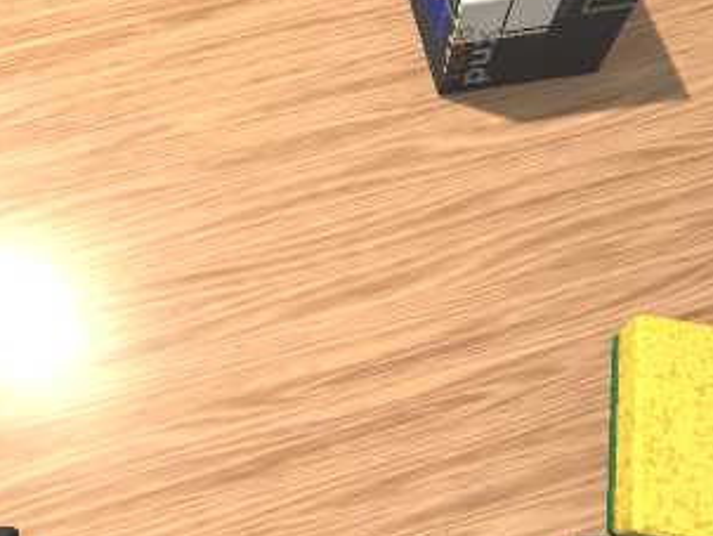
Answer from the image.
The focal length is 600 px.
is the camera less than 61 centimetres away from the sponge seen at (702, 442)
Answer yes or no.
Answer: yes
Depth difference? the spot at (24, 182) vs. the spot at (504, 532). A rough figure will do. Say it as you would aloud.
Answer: seven centimetres
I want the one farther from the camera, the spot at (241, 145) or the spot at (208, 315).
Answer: the spot at (241, 145)
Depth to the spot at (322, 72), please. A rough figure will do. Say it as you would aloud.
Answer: thirty-six centimetres
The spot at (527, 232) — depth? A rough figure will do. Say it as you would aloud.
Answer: thirty-two centimetres
